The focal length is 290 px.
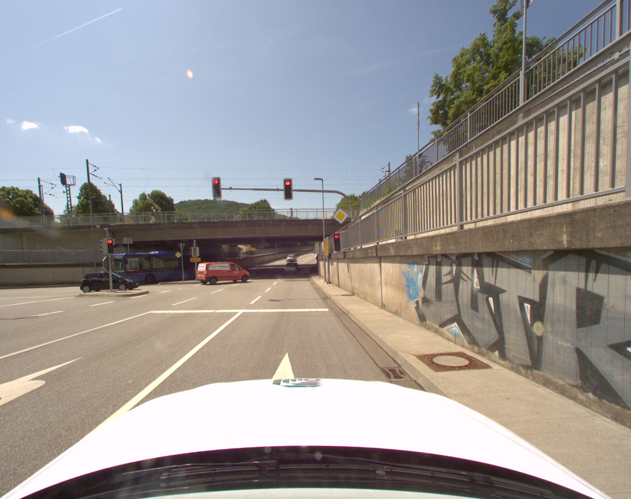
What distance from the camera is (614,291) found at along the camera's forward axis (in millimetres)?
2635

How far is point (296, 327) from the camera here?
7276 millimetres

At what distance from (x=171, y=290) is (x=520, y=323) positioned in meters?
19.8

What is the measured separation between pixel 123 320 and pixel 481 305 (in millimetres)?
9087

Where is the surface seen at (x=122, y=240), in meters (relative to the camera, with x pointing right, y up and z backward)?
(-22.18, 1.05, -32.13)

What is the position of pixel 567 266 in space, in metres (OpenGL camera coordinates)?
(2.43, -0.17, -3.06)

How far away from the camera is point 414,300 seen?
6856 millimetres

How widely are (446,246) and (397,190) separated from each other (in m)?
3.06

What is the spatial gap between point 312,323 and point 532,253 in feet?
17.5

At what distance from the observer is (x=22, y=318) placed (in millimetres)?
8876

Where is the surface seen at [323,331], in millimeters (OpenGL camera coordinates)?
(155, -1892, -6797)

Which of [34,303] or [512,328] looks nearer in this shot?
[512,328]

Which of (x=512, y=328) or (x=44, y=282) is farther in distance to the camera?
(x=44, y=282)

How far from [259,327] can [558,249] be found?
5983 mm

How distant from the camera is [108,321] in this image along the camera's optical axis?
26.6ft

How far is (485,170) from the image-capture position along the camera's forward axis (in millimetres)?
4372

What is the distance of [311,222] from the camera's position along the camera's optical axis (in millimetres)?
35426

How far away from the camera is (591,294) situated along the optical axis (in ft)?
9.20

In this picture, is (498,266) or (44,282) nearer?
(498,266)

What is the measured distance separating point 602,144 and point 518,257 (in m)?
1.32

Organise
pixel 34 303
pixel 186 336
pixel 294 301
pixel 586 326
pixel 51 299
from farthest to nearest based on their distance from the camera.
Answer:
pixel 51 299
pixel 34 303
pixel 294 301
pixel 186 336
pixel 586 326

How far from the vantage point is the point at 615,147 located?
268cm

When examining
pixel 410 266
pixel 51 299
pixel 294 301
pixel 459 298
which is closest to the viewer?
pixel 459 298
